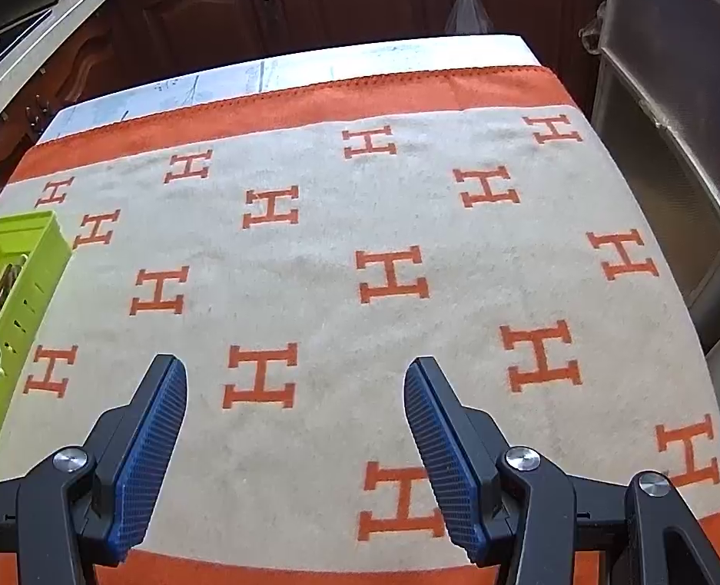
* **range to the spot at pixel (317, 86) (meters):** 0.472
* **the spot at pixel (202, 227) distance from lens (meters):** 0.370
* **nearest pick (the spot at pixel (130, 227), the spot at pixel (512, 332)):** spot at pixel (512, 332)
